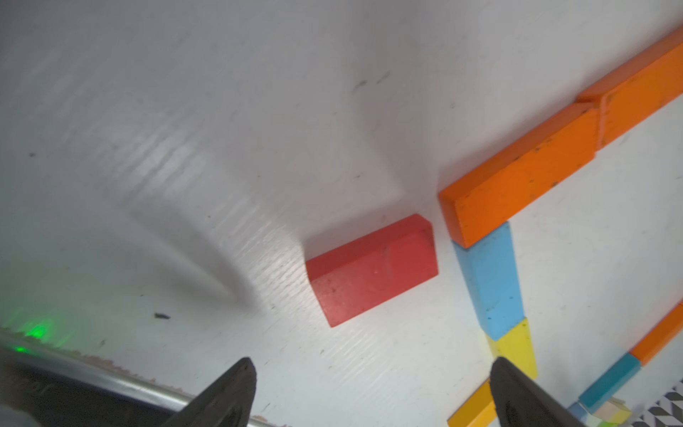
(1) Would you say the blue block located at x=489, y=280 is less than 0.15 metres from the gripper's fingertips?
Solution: yes
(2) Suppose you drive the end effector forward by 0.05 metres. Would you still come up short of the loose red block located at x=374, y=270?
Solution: no
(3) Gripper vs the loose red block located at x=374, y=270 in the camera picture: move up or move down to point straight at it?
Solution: up
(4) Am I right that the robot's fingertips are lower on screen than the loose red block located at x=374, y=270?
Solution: yes
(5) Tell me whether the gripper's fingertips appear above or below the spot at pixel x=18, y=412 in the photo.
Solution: above
